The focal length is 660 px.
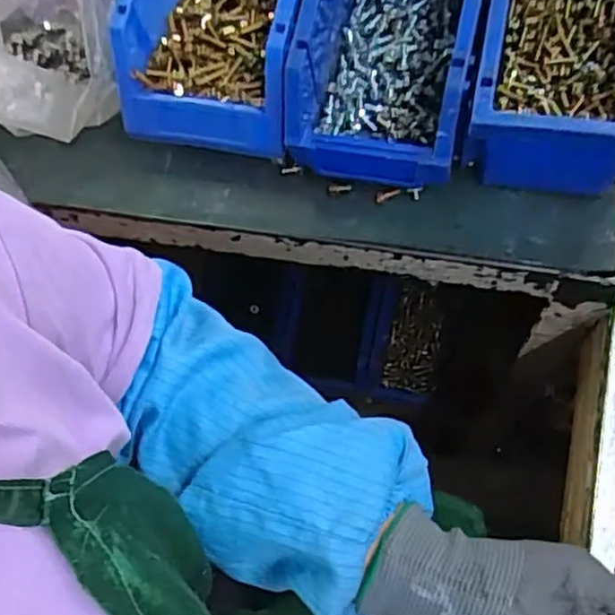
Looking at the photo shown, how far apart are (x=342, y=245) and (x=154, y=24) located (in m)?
0.183

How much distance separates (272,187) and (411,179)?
0.312 ft

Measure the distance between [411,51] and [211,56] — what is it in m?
0.131

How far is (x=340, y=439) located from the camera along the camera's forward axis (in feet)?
0.948

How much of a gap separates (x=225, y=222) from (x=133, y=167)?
85mm

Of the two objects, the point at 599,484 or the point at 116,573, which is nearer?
the point at 116,573

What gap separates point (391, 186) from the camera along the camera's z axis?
44.4 cm

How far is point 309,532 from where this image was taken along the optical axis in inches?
10.64

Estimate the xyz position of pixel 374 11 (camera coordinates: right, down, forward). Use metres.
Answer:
(0.046, -0.195, 0.490)

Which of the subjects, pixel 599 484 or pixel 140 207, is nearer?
pixel 599 484

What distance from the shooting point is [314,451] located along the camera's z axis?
0.285 meters

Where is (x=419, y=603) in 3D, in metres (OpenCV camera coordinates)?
(0.049, 0.129, 0.271)

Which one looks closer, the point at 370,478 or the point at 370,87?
the point at 370,478

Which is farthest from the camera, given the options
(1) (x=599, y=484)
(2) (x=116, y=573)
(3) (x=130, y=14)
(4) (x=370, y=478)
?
(3) (x=130, y=14)

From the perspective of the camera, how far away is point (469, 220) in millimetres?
439

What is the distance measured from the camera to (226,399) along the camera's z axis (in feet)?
1.054

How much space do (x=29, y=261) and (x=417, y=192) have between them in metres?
0.259

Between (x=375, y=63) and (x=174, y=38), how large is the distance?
13.1 cm

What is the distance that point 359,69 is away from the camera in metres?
0.474

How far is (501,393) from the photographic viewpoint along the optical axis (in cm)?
75.8

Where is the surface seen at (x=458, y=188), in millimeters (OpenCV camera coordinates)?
(98, -74, 448)

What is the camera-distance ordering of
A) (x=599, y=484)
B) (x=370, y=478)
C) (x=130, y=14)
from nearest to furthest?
(x=370, y=478) < (x=599, y=484) < (x=130, y=14)

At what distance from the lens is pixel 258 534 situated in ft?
0.928
